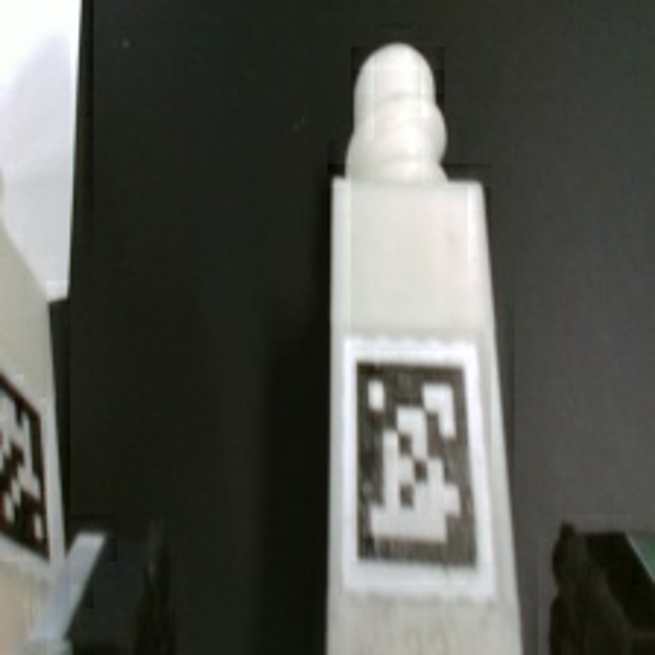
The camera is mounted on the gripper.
Need depth of the leg located at (404, 323) from the camera. Reply in plain English. -> It's 83 millimetres away.
Distance from camera to pixel (366, 545): does it exceed 30 millimetres? (Y/N) -> Y
Okay, pixel (188, 317) versus pixel (545, 30): which one's closer to the camera? Reply in plain English. -> Pixel (188, 317), I think.
Please compute the straight-line distance between the leg located at (404, 323) and pixel (214, 565). Reply in plain English. -> I'd say 54 millimetres.
Do you think pixel (440, 583) or pixel (16, 109) is closer to the camera? Reply in plain English. -> Pixel (440, 583) is in front.
Determine whether pixel (214, 565) or pixel (282, 89) is closer to the camera. Reply in plain English. -> Pixel (214, 565) is closer.
Say how far pixel (188, 317) is from pixel (16, 109). Reply in plain English. -> Approximately 67 millimetres.
So how far is pixel (366, 545) from pixel (282, 89)? Reply in plain English. -> My estimate is 89 millimetres.
